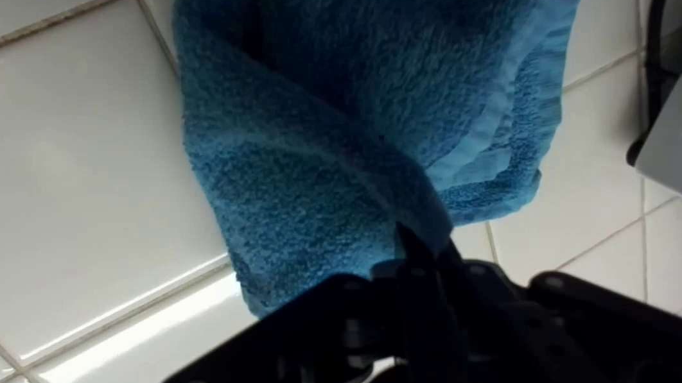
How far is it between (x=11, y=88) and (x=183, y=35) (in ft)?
0.217

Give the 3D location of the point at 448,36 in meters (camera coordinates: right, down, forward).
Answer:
(0.034, -0.050, 0.151)

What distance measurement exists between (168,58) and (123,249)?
0.261 feet

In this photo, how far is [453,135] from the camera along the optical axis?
0.164m

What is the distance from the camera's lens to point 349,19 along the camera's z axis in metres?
0.150

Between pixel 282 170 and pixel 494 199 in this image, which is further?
pixel 494 199

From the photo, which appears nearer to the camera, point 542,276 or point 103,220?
point 542,276

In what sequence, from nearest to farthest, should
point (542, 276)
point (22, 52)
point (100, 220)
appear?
1. point (542, 276)
2. point (22, 52)
3. point (100, 220)

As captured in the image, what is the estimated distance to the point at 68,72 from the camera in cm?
16.2

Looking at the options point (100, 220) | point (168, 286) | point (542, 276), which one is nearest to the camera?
point (542, 276)

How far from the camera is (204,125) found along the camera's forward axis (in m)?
0.150

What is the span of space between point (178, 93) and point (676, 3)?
0.253 m

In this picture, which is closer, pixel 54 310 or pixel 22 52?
pixel 22 52

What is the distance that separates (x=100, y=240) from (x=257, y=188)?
76 mm

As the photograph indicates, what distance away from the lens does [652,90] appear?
25.9 cm

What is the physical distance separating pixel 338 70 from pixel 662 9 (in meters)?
0.193

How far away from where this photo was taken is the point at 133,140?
0.178 m

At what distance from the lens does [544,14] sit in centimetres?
16.6

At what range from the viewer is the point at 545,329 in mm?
96

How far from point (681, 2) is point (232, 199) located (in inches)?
9.97

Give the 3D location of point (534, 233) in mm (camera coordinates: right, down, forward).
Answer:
(113, 25, 275)

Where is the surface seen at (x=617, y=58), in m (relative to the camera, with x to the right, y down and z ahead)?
(0.145, -0.070, 0.249)

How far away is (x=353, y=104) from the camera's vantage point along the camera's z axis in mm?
155
